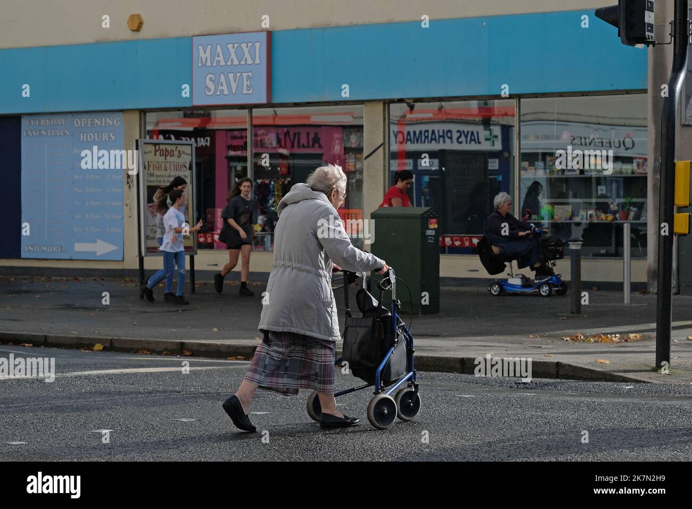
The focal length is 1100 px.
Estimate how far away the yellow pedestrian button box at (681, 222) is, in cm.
975.0
